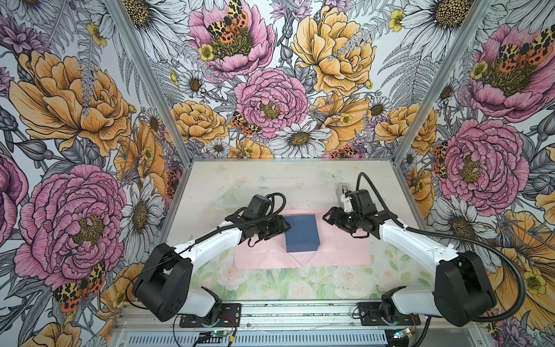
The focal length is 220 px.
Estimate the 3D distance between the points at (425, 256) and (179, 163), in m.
1.176
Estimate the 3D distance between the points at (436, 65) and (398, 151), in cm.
45.3
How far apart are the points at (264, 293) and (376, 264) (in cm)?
44.6
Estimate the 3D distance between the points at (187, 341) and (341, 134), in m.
1.081
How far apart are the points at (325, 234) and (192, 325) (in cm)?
58.8
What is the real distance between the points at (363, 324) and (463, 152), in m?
0.720
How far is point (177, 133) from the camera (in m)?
1.123
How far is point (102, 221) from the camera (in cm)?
68.6
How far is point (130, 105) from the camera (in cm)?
81.5
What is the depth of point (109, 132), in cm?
71.5
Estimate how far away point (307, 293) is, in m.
0.803
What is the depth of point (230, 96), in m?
0.998
